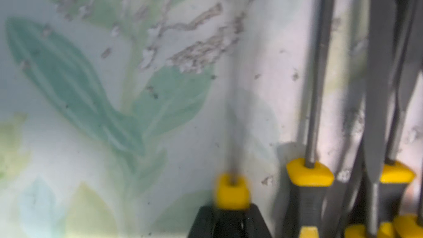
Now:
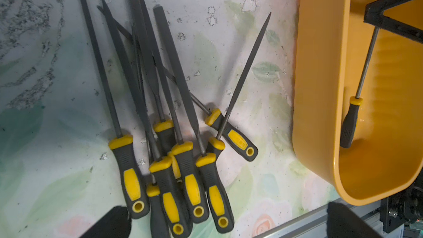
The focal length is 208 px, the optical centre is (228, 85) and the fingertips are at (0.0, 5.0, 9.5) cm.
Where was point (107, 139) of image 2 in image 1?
[282, 157]
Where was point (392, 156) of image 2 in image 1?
out of view
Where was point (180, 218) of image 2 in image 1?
out of view
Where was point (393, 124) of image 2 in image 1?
out of view
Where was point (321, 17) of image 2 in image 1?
out of view
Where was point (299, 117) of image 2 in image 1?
out of view
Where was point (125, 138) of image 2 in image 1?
[323, 173]
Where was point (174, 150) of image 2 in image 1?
[412, 235]
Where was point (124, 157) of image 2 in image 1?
[310, 204]
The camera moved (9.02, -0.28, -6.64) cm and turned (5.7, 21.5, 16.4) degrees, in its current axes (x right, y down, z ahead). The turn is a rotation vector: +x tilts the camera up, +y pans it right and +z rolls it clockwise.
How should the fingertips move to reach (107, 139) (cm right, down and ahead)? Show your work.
Match in image 1: (282, 157)
Lens distortion: small
Without the rotation = (282, 157) rotated by (-5.7, -21.5, -16.4) degrees = (225, 170)
Disparity in x = 225 - 107 = 118 px
Pixels from centre = 225 - 228 = -3 px
Depth = (focal length × move right - pixels from centre × move ahead) / disparity = (208 × 9.02 - (-3) × (-6.64)) / 118 = (1876.16 - 19.92) / 118 = 1856.24 / 118 = 15.7 cm
Right of the camera ≈ -9.1 cm
Down from the camera ≈ 3.9 cm
From the fingertips = (right, down, depth) - fingertips = (-9.1, 3.9, 15.7) - (0.0, 5.0, 9.5) = (-9.1, -1.1, 6.2) cm
Would the fingertips close on that exact spot? no
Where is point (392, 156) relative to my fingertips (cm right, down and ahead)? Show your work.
Match in image 1: out of view, so can't triangulate
Depth by eye ≈ 25.0 cm
Right of the camera ≈ 19.8 cm
Down from the camera ≈ 8.0 cm
From the fingertips = (right, down, depth) - fingertips = (19.8, 8.0, 25.0) - (0.0, 5.0, 9.5) = (19.8, 3.0, 15.5) cm
Would the fingertips close on that exact spot? no
